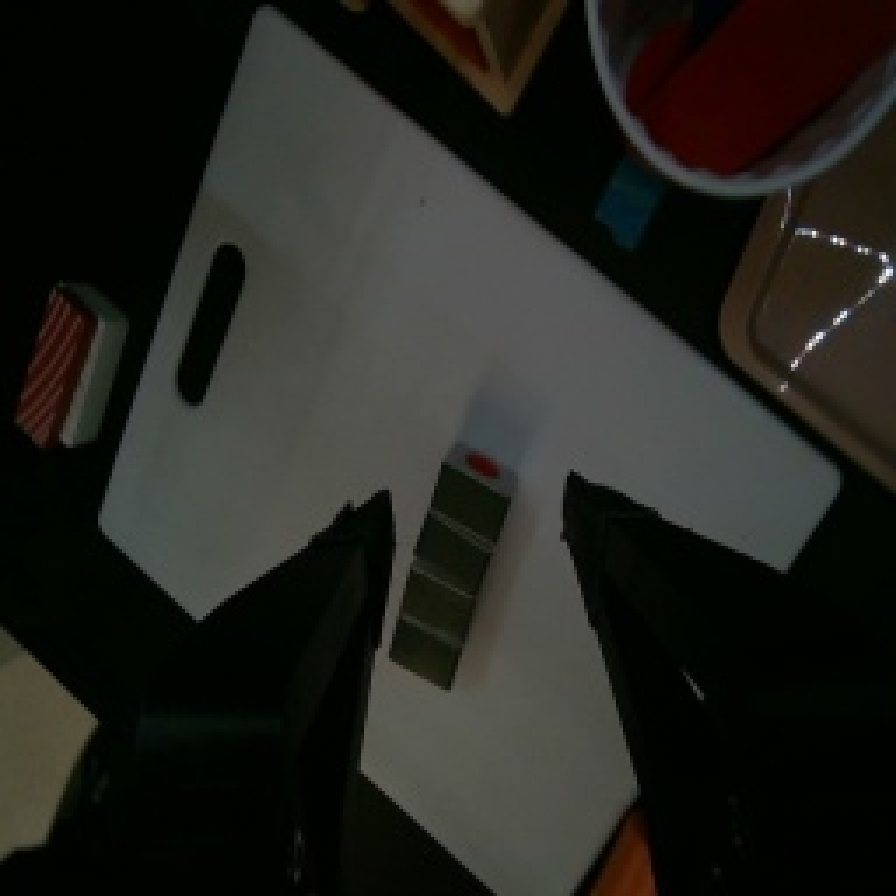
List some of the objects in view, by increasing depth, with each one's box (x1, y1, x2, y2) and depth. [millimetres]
1. white bowl: [584, 0, 896, 196], 185 mm
2. red object: [640, 0, 896, 175], 191 mm
3. brown tray: [721, 112, 896, 490], 250 mm
4. blue tape piece: [595, 158, 668, 252], 261 mm
5. red object: [466, 452, 500, 480], 280 mm
6. white cutting board: [102, 7, 840, 896], 293 mm
7. red object: [14, 290, 94, 448], 318 mm

